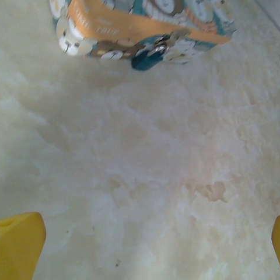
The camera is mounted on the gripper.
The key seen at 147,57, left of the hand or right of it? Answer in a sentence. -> In the photo, the key seen at 147,57 is found to the left of the gripper.
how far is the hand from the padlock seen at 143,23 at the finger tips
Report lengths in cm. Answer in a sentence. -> Measured at the fingertips, my distance to the padlock seen at 143,23 is 15cm.
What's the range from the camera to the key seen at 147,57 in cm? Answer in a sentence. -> In this image, the depth of the key seen at 147,57 is roughly 23cm.
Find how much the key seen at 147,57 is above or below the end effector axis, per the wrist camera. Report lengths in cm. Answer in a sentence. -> According to the wrist camera, the key seen at 147,57 sits relative to the claw's center line at 5cm up.
